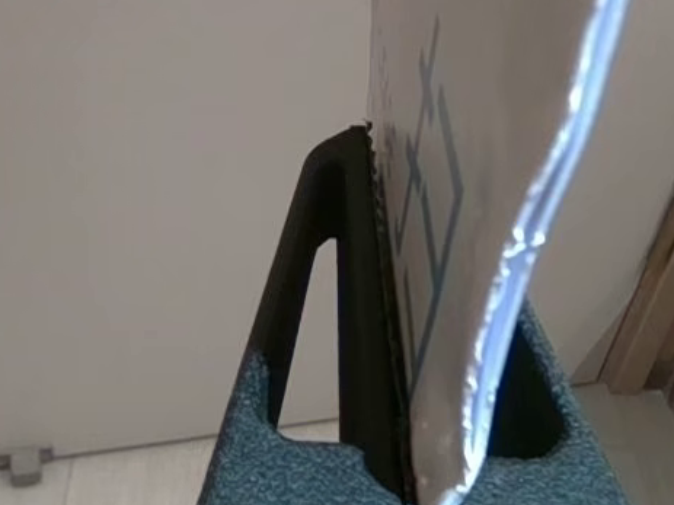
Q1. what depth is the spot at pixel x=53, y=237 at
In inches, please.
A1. Estimated at 27.1 in.

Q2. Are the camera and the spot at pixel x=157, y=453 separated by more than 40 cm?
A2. yes

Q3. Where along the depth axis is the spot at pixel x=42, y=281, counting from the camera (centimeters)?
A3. About 71.8 cm.

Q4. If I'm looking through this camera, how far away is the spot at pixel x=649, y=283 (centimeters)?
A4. Close to 89.0 cm.

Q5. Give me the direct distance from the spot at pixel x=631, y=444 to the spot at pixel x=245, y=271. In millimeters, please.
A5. ~461 mm

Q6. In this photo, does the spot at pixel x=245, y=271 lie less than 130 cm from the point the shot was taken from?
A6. yes

